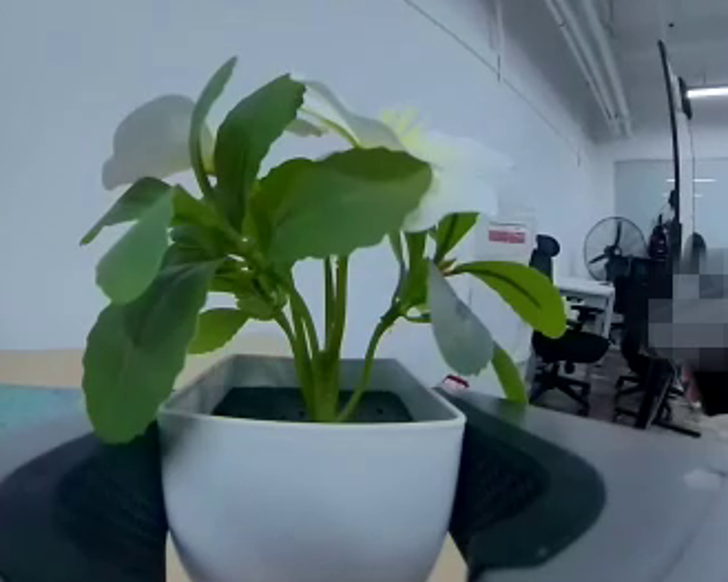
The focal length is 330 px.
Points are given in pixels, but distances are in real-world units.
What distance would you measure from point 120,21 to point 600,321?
3.049 meters

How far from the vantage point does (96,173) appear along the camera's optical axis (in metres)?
0.552

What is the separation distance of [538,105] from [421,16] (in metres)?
1.635

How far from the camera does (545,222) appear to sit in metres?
2.685

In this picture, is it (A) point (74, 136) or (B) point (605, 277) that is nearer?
(A) point (74, 136)

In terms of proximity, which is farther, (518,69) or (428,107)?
(518,69)

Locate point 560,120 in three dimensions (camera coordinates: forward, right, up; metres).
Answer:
(2.878, 1.995, 1.575)

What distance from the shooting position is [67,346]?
0.572 meters

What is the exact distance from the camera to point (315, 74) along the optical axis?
91.1 cm

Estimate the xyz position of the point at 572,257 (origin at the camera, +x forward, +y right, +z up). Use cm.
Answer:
(358.1, 234.5, 30.9)

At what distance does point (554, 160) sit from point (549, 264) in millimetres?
1104

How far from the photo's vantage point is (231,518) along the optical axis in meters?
0.069

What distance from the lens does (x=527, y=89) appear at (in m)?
2.196

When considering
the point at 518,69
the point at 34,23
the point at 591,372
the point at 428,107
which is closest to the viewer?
the point at 34,23

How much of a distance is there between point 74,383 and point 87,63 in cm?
68.6

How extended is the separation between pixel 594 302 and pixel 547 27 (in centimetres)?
263.7

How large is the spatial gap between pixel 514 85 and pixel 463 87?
2.616 feet

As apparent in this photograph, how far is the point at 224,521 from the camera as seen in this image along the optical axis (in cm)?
6.9

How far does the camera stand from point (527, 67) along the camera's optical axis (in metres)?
2.205

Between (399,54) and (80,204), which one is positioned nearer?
(80,204)

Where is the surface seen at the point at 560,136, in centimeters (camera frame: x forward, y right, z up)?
(289.1, 196.4, 141.4)

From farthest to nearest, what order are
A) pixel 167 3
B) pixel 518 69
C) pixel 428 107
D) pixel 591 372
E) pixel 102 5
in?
pixel 591 372, pixel 518 69, pixel 428 107, pixel 167 3, pixel 102 5

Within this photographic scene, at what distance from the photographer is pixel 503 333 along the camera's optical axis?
176.1cm
